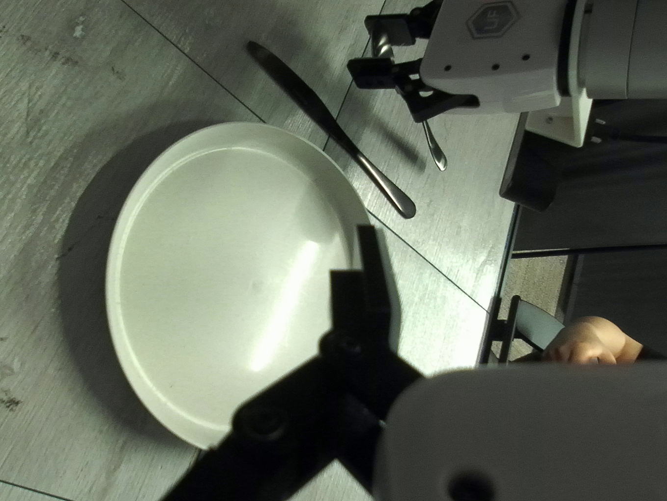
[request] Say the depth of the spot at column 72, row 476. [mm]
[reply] 329 millimeters, roughly.
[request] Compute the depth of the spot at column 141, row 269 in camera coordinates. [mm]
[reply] Close to 369 millimeters.
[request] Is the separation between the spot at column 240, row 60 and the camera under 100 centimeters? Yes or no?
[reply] Yes
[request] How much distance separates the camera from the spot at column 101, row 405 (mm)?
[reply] Somewhere near 346 millimeters.
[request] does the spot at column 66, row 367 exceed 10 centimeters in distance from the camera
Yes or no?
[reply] Yes
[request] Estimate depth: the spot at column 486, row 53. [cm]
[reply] Looks like 38.4 centimeters.
